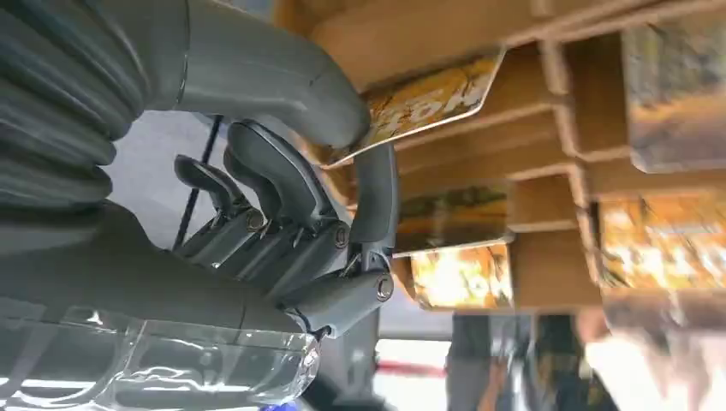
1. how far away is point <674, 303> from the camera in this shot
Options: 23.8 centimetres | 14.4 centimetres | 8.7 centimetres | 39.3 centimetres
14.4 centimetres
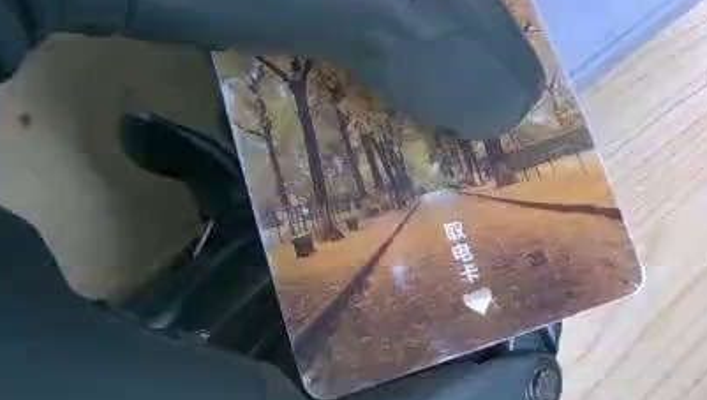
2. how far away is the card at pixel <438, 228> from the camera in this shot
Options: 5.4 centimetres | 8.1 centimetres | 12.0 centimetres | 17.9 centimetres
12.0 centimetres
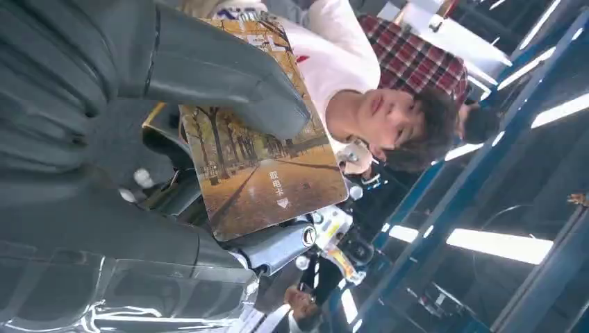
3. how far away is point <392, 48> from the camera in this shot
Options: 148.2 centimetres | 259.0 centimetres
148.2 centimetres
